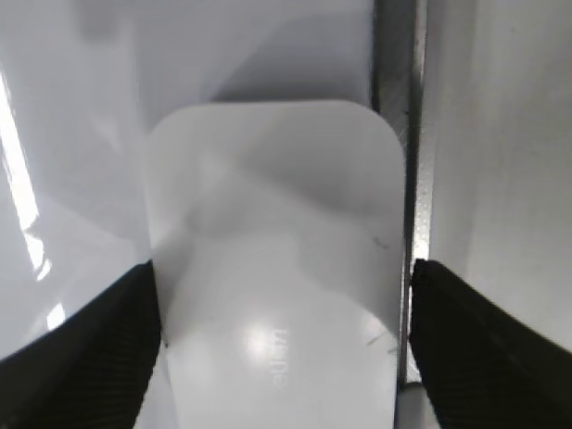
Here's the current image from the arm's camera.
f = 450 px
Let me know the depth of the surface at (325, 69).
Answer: 12.5 cm
